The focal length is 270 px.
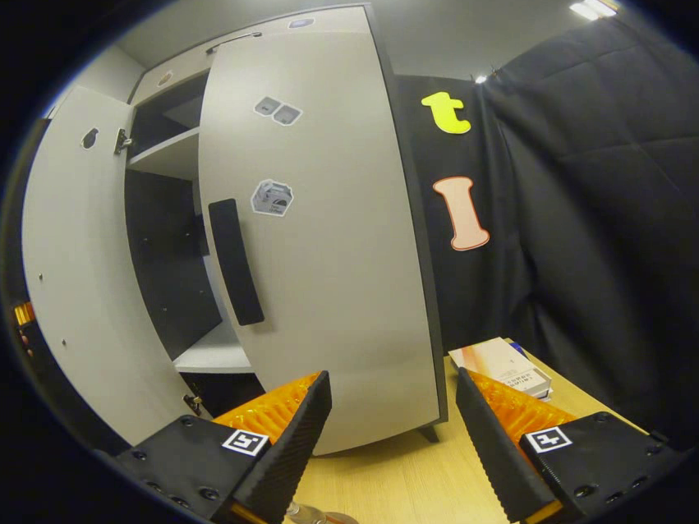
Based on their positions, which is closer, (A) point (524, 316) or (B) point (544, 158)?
(B) point (544, 158)

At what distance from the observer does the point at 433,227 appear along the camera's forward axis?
884mm

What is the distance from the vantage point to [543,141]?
0.67m

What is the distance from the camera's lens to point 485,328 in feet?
3.02

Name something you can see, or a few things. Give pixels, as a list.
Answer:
- freestanding grey cabinet (177,155)
- light wooden tabletop (406,480)

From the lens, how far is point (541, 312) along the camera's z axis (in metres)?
0.83

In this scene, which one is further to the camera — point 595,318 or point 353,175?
point 595,318

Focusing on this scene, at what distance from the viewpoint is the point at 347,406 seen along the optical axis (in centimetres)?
36.4

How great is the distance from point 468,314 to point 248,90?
1013 millimetres

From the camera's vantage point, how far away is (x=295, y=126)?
295 millimetres

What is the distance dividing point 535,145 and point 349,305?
0.97 metres

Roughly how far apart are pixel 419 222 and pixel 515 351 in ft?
1.79

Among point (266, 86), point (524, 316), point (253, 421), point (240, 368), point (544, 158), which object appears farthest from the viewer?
point (524, 316)

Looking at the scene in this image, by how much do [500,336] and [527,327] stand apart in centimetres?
13.0

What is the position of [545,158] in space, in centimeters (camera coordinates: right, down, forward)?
(69.2, -44.0, 68.1)

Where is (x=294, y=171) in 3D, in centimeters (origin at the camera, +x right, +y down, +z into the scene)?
(-7.2, -12.7, 30.5)

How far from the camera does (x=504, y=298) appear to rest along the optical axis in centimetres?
91.3

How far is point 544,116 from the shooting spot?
61.0 centimetres
